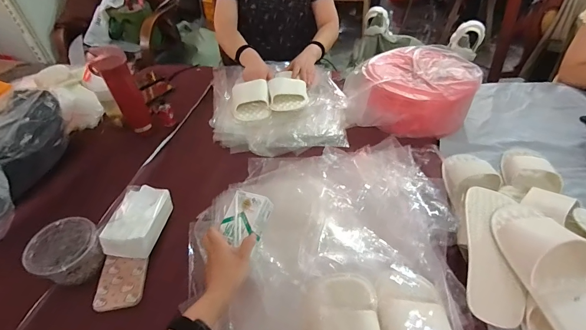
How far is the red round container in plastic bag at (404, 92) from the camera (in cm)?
89.2
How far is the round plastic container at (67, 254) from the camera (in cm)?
61.3
